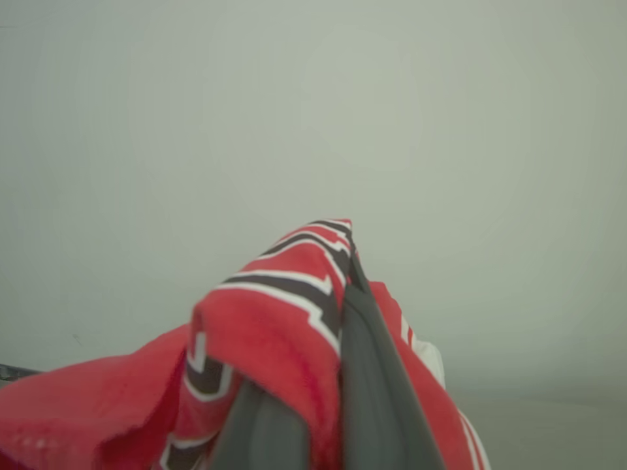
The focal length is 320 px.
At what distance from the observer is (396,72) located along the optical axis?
62.6 cm

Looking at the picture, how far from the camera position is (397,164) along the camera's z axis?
661 mm

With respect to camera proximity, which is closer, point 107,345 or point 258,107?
point 258,107

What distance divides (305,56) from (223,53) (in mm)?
159

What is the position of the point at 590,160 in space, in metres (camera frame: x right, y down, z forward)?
(0.560, -0.151, 0.650)

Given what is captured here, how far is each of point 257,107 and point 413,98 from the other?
302 millimetres

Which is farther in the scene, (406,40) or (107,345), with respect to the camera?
(107,345)

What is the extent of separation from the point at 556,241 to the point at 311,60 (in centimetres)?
63.5

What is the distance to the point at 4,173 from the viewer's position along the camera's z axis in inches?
27.16

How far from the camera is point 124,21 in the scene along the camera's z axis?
628 mm

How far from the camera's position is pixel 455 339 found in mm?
751

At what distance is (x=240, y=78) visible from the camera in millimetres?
645

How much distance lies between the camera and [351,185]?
0.675m

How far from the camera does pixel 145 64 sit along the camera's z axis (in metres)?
0.644

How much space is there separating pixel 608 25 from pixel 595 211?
1.146 ft

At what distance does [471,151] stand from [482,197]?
0.096 metres

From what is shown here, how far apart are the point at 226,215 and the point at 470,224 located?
52.1cm

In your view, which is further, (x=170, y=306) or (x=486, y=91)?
(x=170, y=306)

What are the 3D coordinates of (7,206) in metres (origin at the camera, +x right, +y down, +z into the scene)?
(-0.688, -0.065, 0.705)

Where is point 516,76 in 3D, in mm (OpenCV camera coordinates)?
(379, -297, 617)

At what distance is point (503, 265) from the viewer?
705mm
